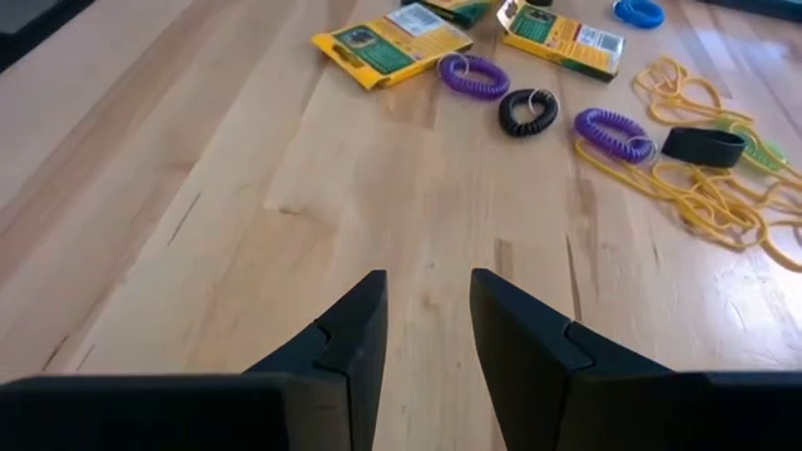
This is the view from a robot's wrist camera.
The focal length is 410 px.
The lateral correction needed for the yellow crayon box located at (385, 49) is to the left.
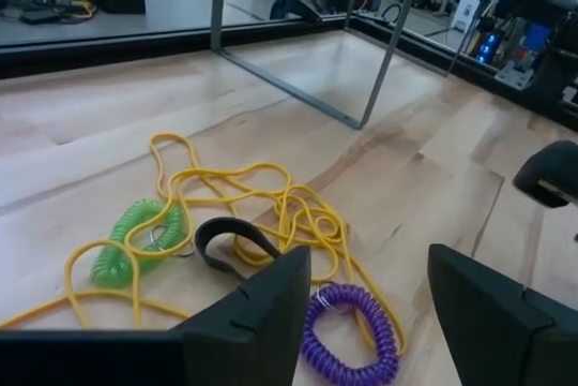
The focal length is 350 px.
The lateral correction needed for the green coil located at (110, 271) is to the left.
